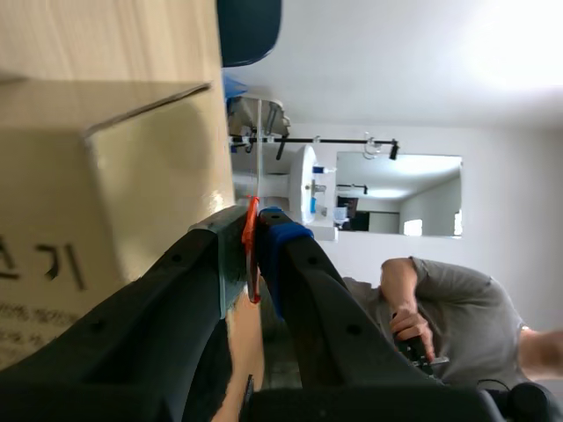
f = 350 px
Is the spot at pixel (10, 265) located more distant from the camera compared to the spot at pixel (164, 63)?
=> no
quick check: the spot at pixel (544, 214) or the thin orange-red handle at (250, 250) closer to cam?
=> The closer one is the thin orange-red handle at (250, 250).
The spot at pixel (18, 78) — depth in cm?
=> Its depth is about 19.6 centimetres.
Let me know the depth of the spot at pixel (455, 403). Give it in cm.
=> 4.3 centimetres, roughly.
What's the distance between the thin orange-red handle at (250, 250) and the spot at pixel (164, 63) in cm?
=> ~30.9 centimetres
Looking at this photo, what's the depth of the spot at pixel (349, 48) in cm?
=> Somewhere near 157.1 centimetres.
